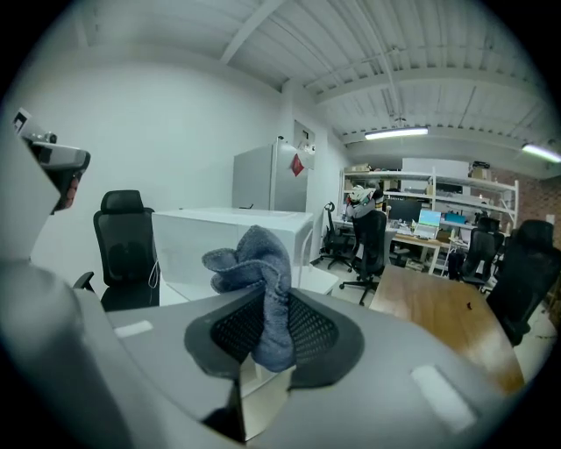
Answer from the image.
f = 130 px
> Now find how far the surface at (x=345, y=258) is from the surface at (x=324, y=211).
Around 0.97 m.
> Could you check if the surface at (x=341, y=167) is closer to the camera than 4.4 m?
yes
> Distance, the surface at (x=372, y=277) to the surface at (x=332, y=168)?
Close to 2.23 m.
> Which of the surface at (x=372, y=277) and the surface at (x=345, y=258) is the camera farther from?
Farther: the surface at (x=345, y=258)
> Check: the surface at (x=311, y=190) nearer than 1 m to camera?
no
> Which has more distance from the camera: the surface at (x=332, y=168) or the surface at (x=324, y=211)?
Probably the surface at (x=332, y=168).
